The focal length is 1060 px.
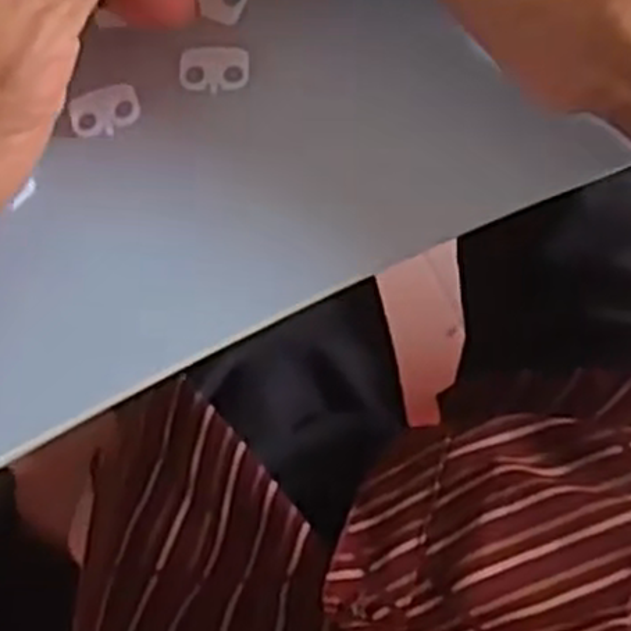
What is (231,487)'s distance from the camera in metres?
0.443

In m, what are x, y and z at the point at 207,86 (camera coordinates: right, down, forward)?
(-0.028, -0.059, 0.271)

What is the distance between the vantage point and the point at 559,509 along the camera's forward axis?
0.416m

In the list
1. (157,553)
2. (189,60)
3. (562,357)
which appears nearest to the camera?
(189,60)

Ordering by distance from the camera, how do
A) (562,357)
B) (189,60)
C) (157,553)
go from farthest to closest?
(562,357), (157,553), (189,60)

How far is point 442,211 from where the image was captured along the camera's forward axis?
28.7 cm

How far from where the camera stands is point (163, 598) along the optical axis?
1.381 ft

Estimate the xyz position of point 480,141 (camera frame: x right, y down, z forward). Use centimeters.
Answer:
(4.4, -4.7, 28.1)

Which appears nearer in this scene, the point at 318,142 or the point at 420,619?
the point at 318,142

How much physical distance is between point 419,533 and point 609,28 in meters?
0.254

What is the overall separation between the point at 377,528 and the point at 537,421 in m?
0.084

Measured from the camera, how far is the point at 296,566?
0.413 meters

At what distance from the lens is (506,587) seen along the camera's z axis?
15.74 inches

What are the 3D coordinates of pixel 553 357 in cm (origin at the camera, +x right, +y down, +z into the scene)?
(11.0, 1.9, 49.1)

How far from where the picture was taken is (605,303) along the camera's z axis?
18.86 inches

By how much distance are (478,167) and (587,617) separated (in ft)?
0.633

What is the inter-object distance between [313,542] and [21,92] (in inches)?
10.30

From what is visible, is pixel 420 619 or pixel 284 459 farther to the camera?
pixel 284 459

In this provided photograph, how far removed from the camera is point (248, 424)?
0.466 meters

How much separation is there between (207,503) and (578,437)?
0.156m

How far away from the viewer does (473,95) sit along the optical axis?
27.9 cm

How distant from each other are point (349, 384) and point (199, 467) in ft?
0.286
